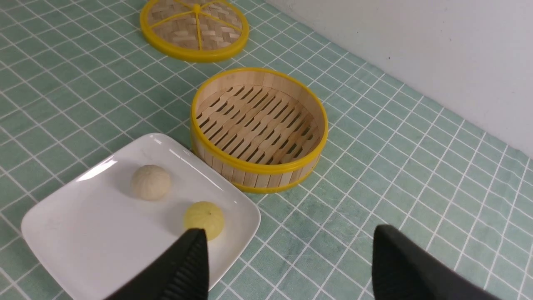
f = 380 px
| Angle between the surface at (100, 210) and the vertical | 89° |
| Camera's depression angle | 49° |
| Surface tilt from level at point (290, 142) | 2° |
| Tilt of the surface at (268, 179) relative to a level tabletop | 90° |
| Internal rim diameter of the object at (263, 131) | 21.6 cm |
